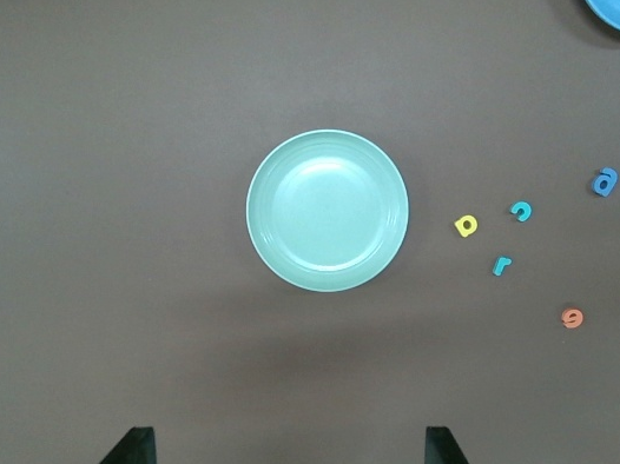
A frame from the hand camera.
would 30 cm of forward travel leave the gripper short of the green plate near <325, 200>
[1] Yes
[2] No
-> 1
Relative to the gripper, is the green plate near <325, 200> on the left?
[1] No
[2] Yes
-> 1
